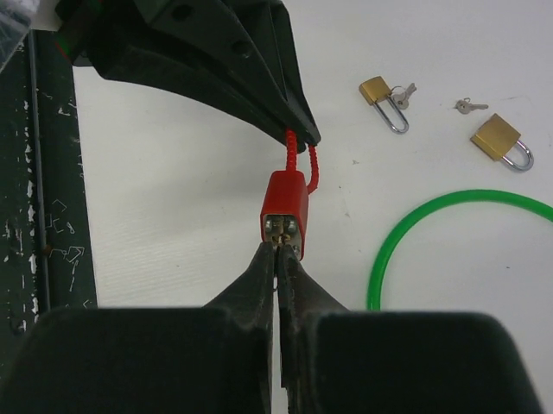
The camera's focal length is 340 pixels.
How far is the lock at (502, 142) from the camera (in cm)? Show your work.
True size: about 7.2 cm
Opposite edges: (482, 125), (530, 167)
Apparent size = sqrt((530 - 482)^2 + (167 - 125)^2) = 64 px
Depth = focal length * true size / apparent size = 340 * 7.2 / 64 = 38.2 cm
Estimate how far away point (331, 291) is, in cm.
30.8
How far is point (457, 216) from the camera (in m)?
0.353
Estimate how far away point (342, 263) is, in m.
0.318
